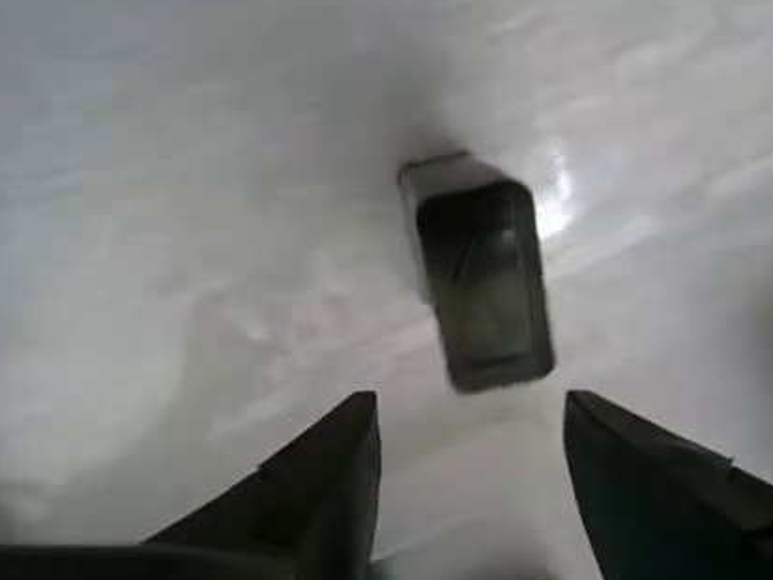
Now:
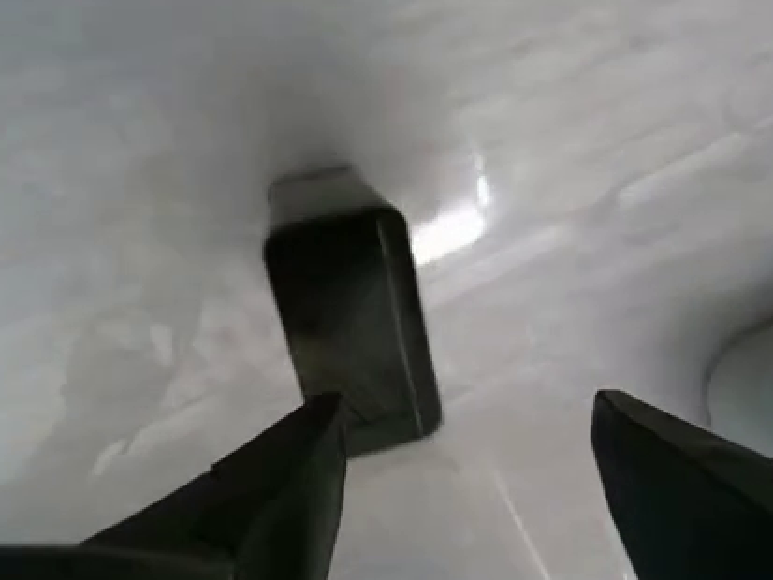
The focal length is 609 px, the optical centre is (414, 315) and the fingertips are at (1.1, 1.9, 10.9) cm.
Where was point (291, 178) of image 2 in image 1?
[415, 164]
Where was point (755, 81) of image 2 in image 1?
out of view
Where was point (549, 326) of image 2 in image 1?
[645, 296]
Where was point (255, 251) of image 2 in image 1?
[391, 221]
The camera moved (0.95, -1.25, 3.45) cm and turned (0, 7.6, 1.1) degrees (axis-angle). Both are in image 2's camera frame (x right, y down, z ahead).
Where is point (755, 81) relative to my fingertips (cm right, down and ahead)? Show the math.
Match in image 1: out of view, so can't triangulate
Depth by eye ≈ 22.4 cm
Right of the camera ≈ 12.7 cm
Down from the camera ≈ -8.7 cm
Offset = (right, down, depth) − fingertips = (12.7, -8.7, 22.4) − (1.1, 1.9, 10.9) = (11.6, -10.6, 11.5) cm
If I closed now, would that point be between the fingertips? no
